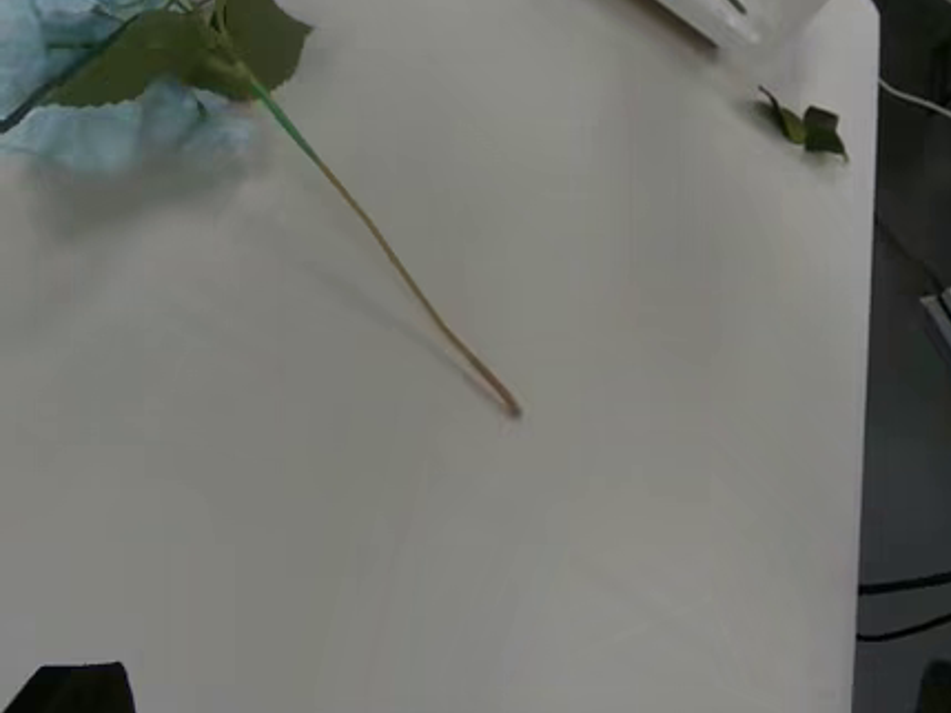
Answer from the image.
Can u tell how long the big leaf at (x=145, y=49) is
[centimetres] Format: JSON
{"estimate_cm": 7}

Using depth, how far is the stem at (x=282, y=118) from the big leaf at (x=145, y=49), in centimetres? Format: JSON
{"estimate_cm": 8}

